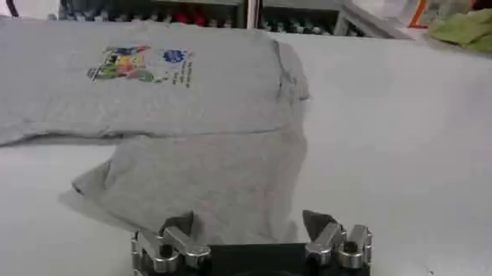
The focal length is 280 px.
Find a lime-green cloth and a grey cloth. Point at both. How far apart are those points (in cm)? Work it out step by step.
Lime-green cloth: pixel (478, 30), depth ≈ 64.1 cm
Grey cloth: pixel (219, 175), depth ≈ 26.9 cm
Offset across the image ≈ 64.6 cm
Depth offset = 64.1 - 26.9 = 37.2 cm
Distance = √(offset across the image² + depth offset²) = √(64.6² + 37.2²) = 74.5 cm
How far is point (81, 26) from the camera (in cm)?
55.9
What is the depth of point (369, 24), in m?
0.912
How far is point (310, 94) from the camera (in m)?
0.416
